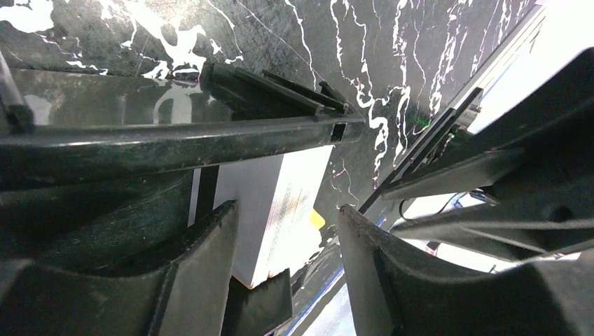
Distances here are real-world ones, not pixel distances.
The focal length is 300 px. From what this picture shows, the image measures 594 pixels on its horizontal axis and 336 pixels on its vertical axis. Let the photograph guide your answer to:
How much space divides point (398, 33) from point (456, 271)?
0.231 metres

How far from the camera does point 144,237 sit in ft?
0.551

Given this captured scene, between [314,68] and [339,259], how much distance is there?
290 millimetres

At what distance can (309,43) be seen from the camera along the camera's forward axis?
7.19 inches

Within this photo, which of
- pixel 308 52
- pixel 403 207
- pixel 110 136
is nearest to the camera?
pixel 110 136

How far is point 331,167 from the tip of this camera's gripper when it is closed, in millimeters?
131

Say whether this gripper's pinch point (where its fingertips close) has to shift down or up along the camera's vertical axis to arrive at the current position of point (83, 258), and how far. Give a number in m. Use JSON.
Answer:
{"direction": "down", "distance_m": 0.026}

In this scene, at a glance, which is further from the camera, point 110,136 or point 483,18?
point 483,18

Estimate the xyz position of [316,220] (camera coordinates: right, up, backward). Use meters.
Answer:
(0.024, -0.047, -0.284)

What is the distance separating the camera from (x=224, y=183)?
0.496ft

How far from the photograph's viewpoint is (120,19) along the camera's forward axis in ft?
0.368

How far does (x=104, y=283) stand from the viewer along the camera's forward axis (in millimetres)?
44

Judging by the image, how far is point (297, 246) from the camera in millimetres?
174

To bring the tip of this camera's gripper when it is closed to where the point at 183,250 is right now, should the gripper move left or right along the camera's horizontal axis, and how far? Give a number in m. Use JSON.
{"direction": "left", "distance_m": 0.028}

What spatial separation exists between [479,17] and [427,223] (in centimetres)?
29.9

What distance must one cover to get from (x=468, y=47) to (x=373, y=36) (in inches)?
8.39

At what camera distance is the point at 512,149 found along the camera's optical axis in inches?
6.18

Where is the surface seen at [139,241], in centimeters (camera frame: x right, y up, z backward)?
(-8.4, -3.9, -16.7)

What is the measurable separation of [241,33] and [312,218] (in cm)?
17.1

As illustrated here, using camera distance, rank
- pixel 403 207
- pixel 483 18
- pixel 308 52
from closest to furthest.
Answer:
1. pixel 308 52
2. pixel 483 18
3. pixel 403 207

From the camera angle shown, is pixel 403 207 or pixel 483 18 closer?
pixel 483 18

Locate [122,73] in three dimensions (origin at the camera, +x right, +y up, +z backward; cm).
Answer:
(-6.8, 3.9, -12.2)

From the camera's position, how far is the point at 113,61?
117 mm

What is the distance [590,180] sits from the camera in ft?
0.419

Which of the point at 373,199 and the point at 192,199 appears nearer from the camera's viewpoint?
the point at 192,199

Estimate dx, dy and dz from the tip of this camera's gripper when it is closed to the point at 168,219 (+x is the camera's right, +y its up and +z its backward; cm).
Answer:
(-6.9, -1.0, -2.4)

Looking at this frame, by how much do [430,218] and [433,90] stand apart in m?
0.230
